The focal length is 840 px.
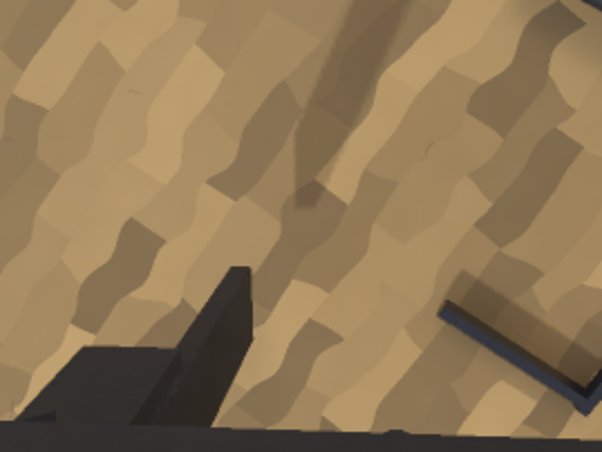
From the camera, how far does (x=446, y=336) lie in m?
0.18

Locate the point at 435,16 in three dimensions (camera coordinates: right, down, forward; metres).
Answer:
(0.026, -0.041, 0.160)

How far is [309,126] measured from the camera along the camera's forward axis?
17.1 centimetres

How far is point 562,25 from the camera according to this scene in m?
0.16

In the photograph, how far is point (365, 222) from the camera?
0.575 feet

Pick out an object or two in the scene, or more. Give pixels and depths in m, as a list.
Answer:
- hex key (535, 365): 0.174 m

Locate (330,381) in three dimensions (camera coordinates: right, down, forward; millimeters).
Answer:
(7, 34, 188)

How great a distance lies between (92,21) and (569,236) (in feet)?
0.35

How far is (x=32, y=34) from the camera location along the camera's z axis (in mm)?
175

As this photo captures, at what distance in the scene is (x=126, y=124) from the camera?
177mm

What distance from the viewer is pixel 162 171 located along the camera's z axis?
179mm

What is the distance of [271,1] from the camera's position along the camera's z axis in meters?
0.17
